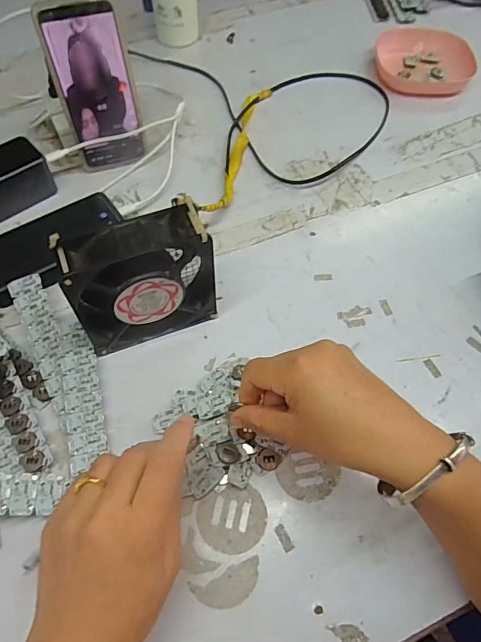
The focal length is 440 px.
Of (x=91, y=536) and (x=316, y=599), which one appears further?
(x=316, y=599)

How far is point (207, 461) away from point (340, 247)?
10.83 inches

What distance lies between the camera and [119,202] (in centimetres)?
52.3

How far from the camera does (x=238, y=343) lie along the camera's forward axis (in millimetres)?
425

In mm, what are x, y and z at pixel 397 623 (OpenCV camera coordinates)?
(112, 216, 302)

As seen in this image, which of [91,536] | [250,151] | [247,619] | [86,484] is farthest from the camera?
[250,151]

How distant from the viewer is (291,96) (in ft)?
2.092

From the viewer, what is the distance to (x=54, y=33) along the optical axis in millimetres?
447

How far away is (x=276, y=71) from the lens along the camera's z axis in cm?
67.7

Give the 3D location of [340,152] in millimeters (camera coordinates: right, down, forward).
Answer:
(129, -215, 576)

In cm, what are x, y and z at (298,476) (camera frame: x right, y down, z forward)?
(4.8, 12.9, 35.6)

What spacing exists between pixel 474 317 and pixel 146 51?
60.5 cm

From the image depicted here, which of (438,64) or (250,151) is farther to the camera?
(438,64)

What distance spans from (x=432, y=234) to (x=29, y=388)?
45.3 cm

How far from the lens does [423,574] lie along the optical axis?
31.7 cm

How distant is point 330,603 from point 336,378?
172mm

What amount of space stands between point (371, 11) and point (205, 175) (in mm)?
482

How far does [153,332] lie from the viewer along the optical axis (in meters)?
0.419

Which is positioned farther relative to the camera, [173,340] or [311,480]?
[173,340]

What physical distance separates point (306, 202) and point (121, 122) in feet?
0.774

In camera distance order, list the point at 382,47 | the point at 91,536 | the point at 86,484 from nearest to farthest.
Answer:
the point at 91,536
the point at 86,484
the point at 382,47

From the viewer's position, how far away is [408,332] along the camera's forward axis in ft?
1.421

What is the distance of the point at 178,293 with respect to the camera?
15.10 inches
